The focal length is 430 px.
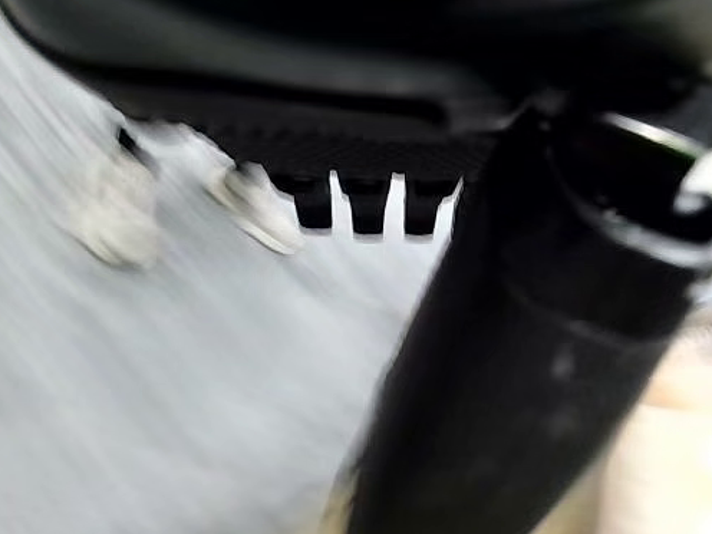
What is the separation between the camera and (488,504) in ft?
0.214

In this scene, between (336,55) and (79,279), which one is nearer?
(336,55)

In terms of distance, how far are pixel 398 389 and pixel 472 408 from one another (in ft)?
0.048

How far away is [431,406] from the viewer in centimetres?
6.4

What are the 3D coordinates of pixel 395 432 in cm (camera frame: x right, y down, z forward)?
(0.7, 2.8, 7.1)

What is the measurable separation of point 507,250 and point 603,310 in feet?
0.043

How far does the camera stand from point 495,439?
5.9 centimetres

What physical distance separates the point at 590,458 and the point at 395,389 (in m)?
0.031

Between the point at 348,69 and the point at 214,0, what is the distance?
1.3 cm

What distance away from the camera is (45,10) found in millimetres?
44

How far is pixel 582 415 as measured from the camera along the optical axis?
5.2 centimetres

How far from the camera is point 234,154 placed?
70 mm

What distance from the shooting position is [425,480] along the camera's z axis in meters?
0.069

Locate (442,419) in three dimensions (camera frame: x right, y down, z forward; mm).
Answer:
(13, 23, 63)

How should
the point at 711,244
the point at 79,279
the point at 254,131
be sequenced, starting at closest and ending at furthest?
the point at 711,244 < the point at 254,131 < the point at 79,279

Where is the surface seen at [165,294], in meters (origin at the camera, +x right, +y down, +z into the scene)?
(-0.332, 0.052, 0.818)

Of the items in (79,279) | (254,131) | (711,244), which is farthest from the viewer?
(79,279)

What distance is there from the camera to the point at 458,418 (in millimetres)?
61

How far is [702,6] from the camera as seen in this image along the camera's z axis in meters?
0.038

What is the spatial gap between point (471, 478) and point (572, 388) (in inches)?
0.94

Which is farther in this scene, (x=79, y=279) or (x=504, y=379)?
(x=79, y=279)
